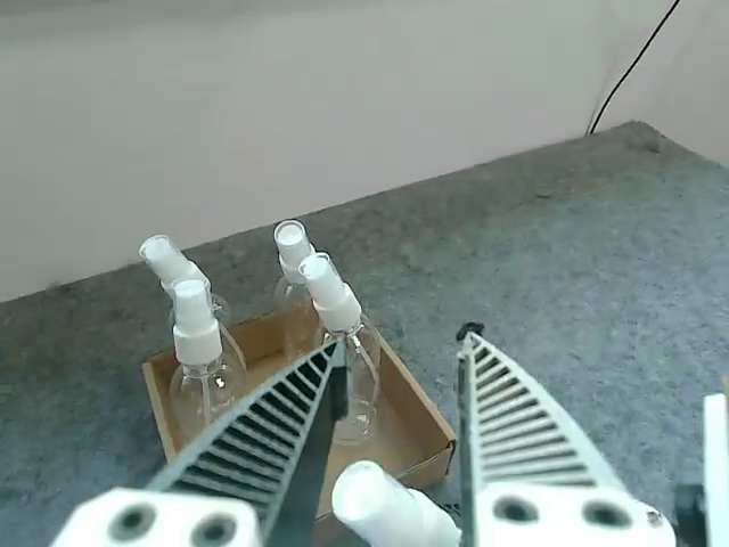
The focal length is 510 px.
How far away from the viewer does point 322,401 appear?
11.1 centimetres

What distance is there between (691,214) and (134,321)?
566 millimetres

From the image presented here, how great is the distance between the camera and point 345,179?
0.56m

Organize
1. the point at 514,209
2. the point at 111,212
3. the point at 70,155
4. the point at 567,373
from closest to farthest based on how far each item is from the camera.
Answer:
1. the point at 567,373
2. the point at 70,155
3. the point at 111,212
4. the point at 514,209

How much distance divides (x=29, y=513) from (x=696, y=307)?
522 millimetres

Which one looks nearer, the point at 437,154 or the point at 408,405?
the point at 408,405

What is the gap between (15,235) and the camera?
1.416ft

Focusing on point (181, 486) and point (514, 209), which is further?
point (514, 209)

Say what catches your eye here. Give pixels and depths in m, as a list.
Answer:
- pale wall [342,103]: 0.504 m
- box [427,439]: 0.327 m

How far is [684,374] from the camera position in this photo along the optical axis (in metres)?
0.39

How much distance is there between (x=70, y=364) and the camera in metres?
0.40

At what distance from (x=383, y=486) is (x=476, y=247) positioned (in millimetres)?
389

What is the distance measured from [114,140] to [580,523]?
1.478 feet

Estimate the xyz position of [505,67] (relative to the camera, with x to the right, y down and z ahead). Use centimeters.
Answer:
(15.6, -22.7, 57.3)

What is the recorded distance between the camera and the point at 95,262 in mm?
477

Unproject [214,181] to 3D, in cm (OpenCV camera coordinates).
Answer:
(-14.2, -8.6, 48.8)

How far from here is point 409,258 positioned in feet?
1.64

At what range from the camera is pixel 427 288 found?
0.46 m
